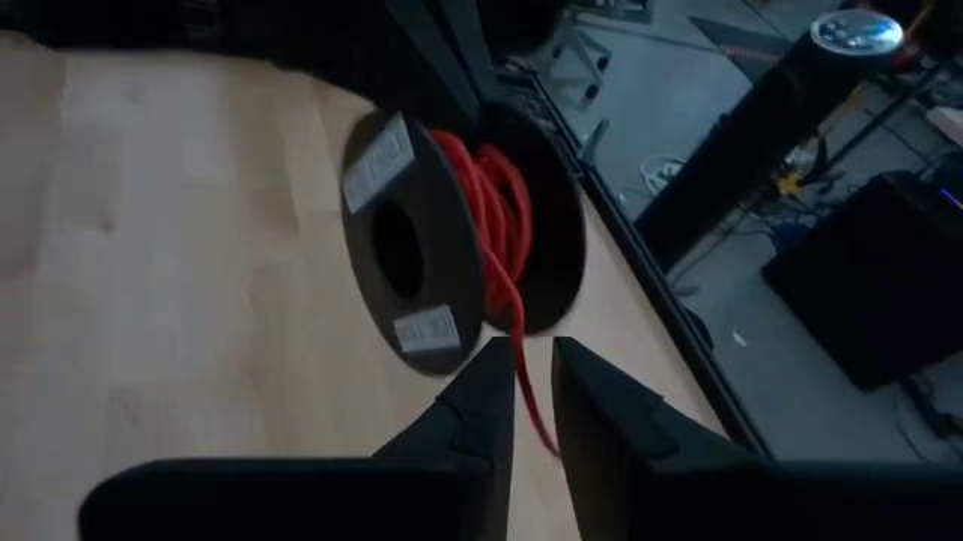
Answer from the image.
<question>Give me the in-plane correction for aiming the gripper at the small dark spool at (410, 230). Answer in cm.</question>
<answer>That's 2.8 cm to the left and 2.5 cm up.</answer>
<question>From where this photo was taken, how far away is the small dark spool at (410, 230)? Answer in cm.</question>
<answer>Somewhere near 11.4 cm.</answer>
